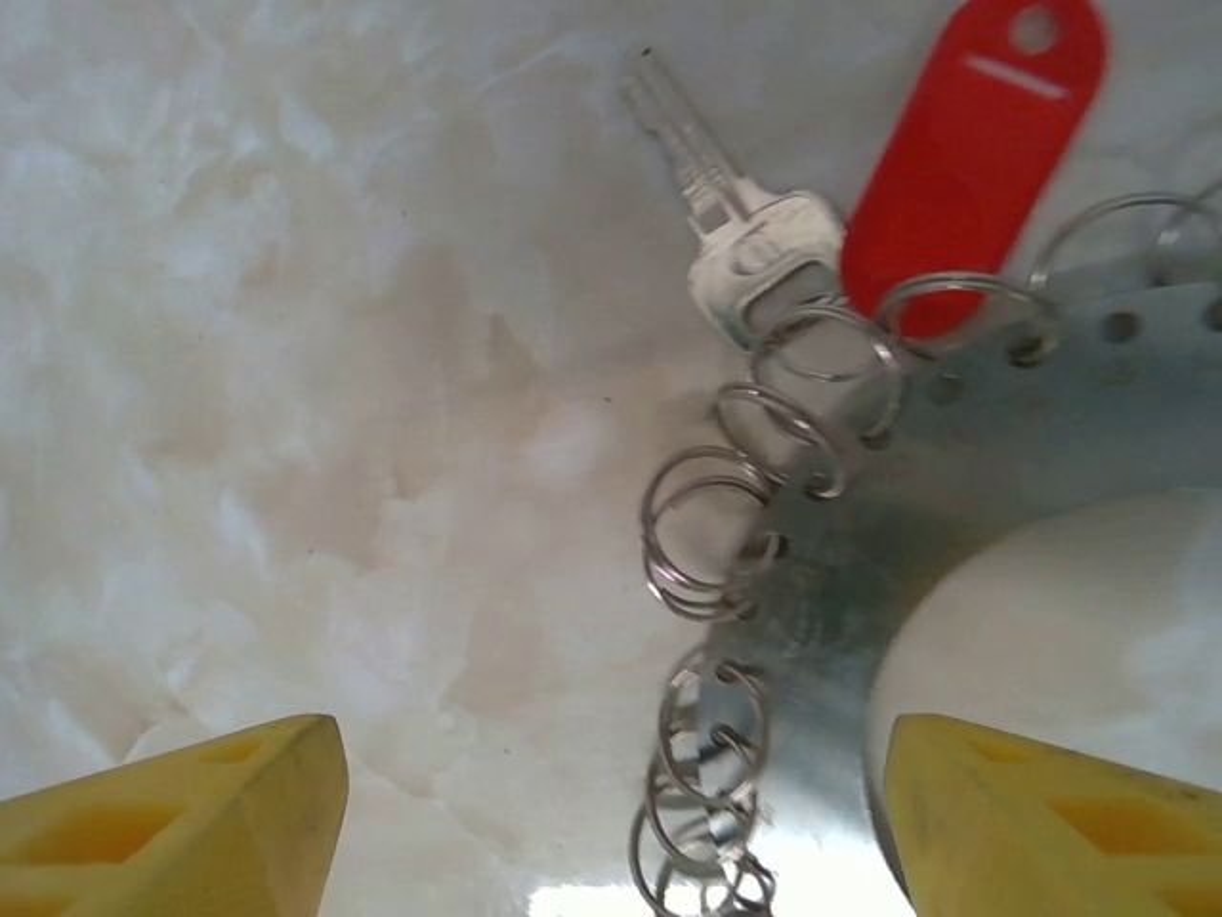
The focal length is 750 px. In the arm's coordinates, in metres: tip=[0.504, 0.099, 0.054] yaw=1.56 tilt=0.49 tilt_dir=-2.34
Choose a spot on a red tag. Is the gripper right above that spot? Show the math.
Red tag: pixel (999, 104)
Where the gripper would land: (696, 646)
Offset right in the picture ≈ 0.043 m
Offset up in the picture ≈ 0.082 m
Picture right, in the arm's axes = (cos(yaw), sin(yaw)) = (cos(1.56), sin(1.56)) = (0.011, 1.000)
Picture up, in the arm's axes = (-sin(yaw), cos(yaw)) = (-1.000, 0.011)
Move = offset right × picture right + offset up × picture up = 0.043 × (0.011, 1.000) + 0.082 × (-1.000, 0.011) = (-0.082, 0.044) m
Goal = tip + move = (0.504, 0.099) + (-0.082, 0.044) = (0.422, 0.143) m
Distance to move = √((-0.082)² + 0.044²) = 0.093 m
Lined up (within 0.02 m)? 0.093 ≥ 0.02, so no
